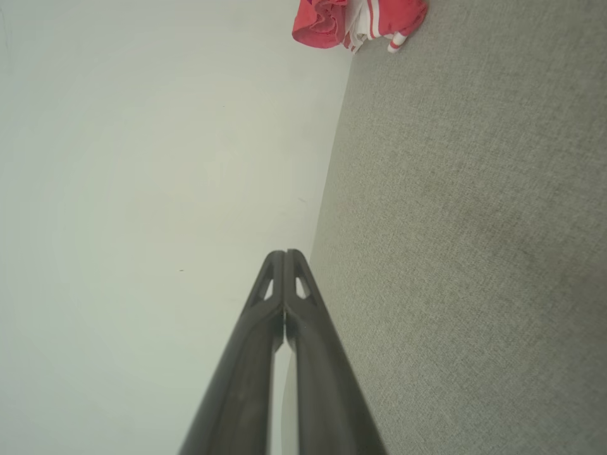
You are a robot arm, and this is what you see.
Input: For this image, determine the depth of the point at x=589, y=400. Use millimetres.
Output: The camera is 109 millimetres from the point at x=589, y=400.
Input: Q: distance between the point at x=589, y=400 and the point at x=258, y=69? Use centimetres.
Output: Around 59.3 centimetres, point to point.
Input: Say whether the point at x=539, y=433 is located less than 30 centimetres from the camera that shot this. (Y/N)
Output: Y
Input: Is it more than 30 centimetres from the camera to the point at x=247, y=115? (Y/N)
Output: Y
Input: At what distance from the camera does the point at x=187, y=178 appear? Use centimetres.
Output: Somewhere near 60.6 centimetres.
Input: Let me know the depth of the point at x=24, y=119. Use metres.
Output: Its depth is about 0.503 metres.
